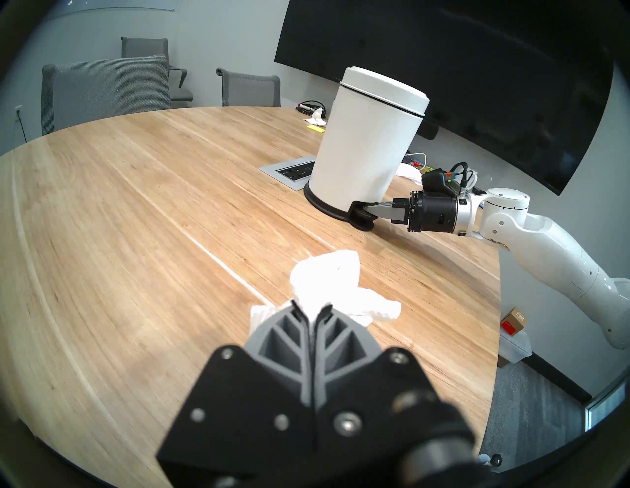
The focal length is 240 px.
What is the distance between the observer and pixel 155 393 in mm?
183

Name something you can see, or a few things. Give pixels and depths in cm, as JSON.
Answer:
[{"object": "socket plate", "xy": [293, 172], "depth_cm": 61.4}]

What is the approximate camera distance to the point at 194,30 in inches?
65.51

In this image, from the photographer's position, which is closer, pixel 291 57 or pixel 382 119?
pixel 382 119

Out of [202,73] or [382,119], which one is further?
[202,73]

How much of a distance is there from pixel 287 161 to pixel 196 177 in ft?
0.899

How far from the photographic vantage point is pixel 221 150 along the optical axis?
594mm

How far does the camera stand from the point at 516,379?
4.044ft

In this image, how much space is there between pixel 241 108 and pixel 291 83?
2.163 ft

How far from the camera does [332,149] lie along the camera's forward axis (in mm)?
450

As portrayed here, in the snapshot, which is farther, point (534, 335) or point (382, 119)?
point (534, 335)

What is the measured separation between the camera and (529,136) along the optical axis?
2.734ft

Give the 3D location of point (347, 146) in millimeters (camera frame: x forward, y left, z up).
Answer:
(429, -62, 176)

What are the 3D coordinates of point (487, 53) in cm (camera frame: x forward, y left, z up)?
(78.8, -72.7, 78.9)

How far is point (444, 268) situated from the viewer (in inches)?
18.95

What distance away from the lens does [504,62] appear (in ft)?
2.519

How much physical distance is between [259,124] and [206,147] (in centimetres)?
36.7

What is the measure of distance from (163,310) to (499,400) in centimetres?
168.5
